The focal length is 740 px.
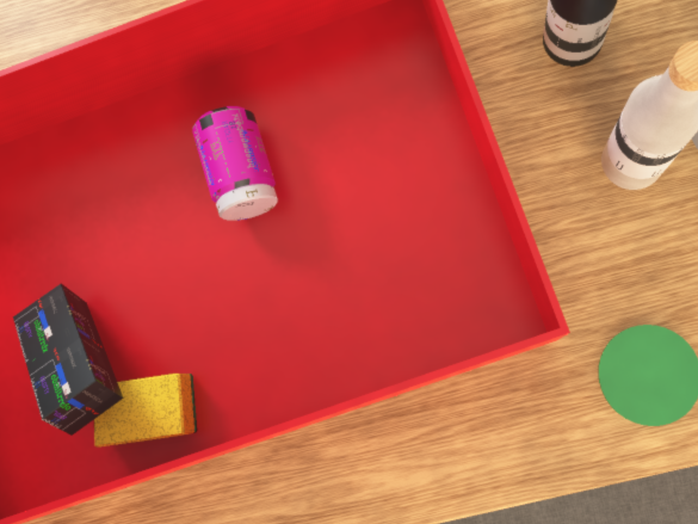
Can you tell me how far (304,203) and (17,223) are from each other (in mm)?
316

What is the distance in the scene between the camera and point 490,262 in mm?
714

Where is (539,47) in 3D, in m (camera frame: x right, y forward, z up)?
(0.197, 0.742, 0.222)

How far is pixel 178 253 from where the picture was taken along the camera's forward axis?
77.5 cm

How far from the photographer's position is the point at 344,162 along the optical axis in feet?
2.487

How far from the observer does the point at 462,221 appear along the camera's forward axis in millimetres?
726

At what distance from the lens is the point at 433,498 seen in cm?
69.2

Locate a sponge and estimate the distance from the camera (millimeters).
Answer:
(149, 411), 718 millimeters

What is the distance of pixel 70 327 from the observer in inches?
28.11

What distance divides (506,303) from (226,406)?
0.962 feet

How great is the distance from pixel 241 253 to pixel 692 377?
0.453 metres

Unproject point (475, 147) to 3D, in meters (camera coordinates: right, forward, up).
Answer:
(0.128, 0.735, 0.116)

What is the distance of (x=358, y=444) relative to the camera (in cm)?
71.3

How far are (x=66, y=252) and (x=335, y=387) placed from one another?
0.323 metres

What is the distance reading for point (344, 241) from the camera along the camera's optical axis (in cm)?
74.5

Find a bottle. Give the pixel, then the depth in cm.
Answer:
(660, 118), 54.6 cm
